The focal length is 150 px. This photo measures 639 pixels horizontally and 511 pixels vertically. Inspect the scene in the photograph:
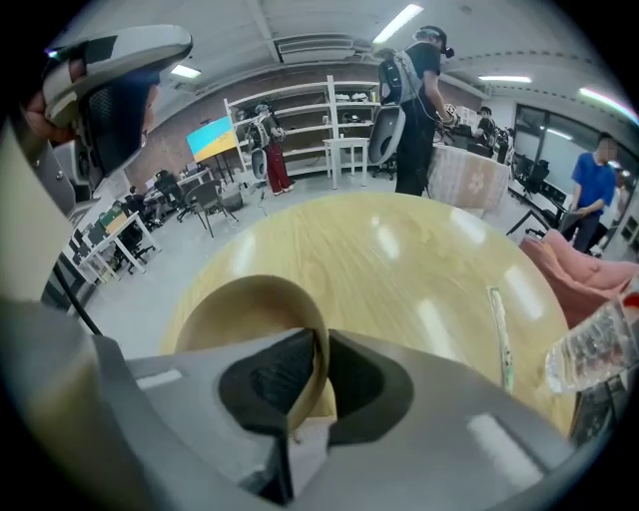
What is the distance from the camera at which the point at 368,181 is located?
2.774 m

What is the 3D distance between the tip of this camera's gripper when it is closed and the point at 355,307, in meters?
0.064

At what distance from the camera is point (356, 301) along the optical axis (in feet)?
0.510

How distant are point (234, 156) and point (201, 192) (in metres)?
2.554

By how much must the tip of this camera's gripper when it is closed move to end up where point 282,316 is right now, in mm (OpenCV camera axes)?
(-26, 0, 23)

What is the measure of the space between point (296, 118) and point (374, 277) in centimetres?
416.3

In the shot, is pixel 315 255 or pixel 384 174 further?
pixel 384 174

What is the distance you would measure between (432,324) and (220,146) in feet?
15.559

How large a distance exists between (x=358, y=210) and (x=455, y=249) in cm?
18.6

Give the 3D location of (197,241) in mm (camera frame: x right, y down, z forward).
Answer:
(-1977, -284, 2078)

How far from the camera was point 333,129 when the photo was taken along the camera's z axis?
2664mm

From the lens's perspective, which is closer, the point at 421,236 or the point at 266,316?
the point at 266,316

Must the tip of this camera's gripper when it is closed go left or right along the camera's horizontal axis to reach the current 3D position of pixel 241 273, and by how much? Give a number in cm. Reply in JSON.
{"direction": "left", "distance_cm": 10.7}

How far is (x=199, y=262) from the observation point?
166.2cm

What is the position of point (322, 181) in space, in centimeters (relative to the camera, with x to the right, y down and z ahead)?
(9.6, -167.8, 307.3)

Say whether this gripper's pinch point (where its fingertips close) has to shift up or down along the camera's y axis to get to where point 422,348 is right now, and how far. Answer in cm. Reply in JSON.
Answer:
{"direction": "down", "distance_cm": 2.9}

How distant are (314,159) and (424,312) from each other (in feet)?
13.968

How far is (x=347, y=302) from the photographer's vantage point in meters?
0.156

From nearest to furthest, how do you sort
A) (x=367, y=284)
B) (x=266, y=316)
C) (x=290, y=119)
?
1. (x=266, y=316)
2. (x=367, y=284)
3. (x=290, y=119)

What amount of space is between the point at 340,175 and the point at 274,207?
1.855m

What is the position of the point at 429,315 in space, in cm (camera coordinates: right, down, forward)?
(11.3, 5.9, 12.9)

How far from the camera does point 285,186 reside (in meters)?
2.798

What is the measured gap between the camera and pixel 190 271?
1571 mm

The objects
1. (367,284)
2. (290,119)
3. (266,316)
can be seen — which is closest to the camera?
(266,316)

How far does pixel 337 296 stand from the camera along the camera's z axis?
6.42 inches

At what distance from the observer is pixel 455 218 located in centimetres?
23.9

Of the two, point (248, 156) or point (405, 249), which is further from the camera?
point (248, 156)
